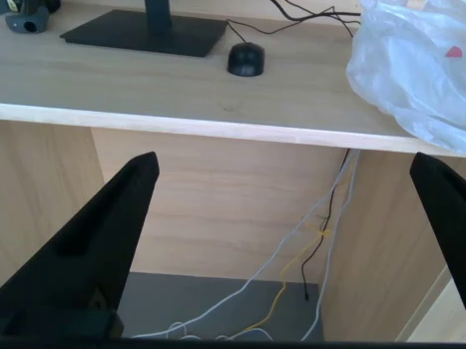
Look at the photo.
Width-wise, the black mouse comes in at 4.8 cm.
